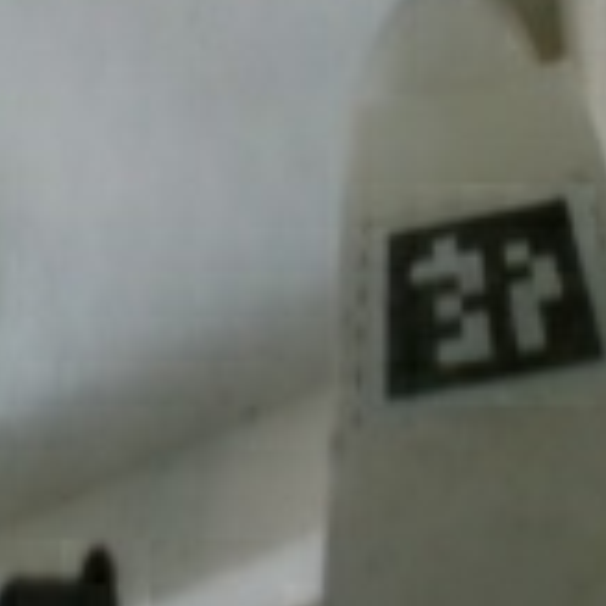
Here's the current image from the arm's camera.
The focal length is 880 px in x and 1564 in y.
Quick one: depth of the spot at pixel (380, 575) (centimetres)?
Approximately 7.1 cm
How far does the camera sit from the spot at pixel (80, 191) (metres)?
Approximately 0.153 m
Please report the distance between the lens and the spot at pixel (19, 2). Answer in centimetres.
Approximately 14.5 cm
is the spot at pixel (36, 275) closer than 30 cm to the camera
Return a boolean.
True
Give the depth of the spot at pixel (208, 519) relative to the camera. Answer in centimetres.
Approximately 15.4 cm
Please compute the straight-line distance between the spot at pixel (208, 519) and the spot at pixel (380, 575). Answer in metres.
Approximately 0.086 m
